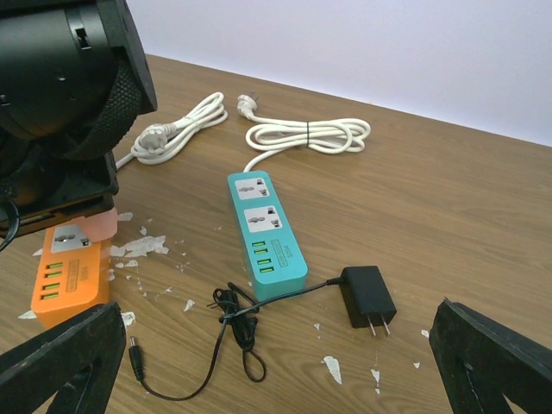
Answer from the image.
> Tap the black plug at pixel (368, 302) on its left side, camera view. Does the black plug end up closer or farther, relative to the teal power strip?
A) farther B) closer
A)
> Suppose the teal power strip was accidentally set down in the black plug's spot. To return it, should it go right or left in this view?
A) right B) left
B)
